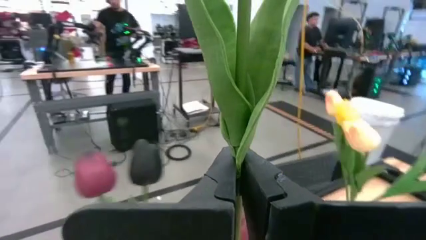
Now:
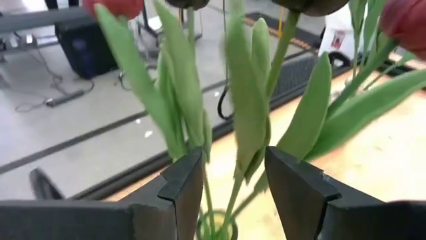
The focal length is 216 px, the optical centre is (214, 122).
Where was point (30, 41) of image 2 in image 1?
[85, 116]
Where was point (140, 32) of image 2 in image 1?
[175, 112]
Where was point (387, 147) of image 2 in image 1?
out of view
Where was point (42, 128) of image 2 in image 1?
[72, 194]
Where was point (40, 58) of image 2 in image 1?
[88, 130]
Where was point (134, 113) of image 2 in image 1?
[154, 190]
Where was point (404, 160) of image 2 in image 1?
out of view
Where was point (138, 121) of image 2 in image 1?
[158, 198]
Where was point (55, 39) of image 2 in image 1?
[104, 116]
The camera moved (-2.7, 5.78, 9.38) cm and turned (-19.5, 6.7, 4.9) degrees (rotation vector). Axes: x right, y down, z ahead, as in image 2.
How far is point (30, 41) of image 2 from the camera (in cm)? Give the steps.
In image 1: (85, 116)
Lens distortion: small
Corrected for the turn = (85, 116) rotated by (19.5, -6.7, -4.9) degrees = (34, 49)
Parallax in y = 49 - 41 = 8 px, too small to triangulate
Estimated depth: about 209.6 cm
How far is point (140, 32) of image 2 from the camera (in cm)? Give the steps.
In image 1: (175, 112)
Lens distortion: small
Corrected for the turn = (175, 112) rotated by (19.5, -6.7, -4.9) degrees = (140, 38)
Parallax in y = 38 - 32 = 6 px, too small to triangulate
Estimated depth: about 279.4 cm
